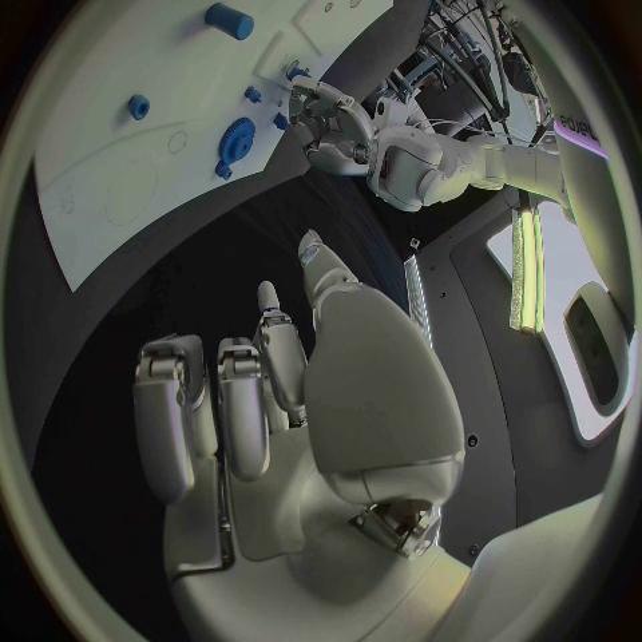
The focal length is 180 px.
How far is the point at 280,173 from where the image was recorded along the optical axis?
1.616 ft

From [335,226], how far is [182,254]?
118.9 cm

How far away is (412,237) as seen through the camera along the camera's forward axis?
2.241m

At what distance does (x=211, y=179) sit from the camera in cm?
23.1

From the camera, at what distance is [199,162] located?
0.586ft

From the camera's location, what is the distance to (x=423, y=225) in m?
2.092

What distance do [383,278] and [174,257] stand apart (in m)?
1.690

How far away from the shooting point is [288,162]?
477 mm

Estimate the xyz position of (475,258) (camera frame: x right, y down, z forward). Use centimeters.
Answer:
(165.7, -51.0, 139.3)

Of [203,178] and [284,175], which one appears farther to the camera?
[284,175]

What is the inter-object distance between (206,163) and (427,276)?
2283mm

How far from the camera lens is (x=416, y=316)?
177.3 cm

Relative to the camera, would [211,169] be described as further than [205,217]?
No

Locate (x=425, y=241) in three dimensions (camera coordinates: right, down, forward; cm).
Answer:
(156.1, -89.3, 218.3)

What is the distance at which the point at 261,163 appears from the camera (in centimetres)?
33.2

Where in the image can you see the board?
[95,216]

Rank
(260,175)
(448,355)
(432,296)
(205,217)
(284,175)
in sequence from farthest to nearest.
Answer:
(432,296)
(448,355)
(284,175)
(260,175)
(205,217)

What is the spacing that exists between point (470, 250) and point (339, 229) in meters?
1.515
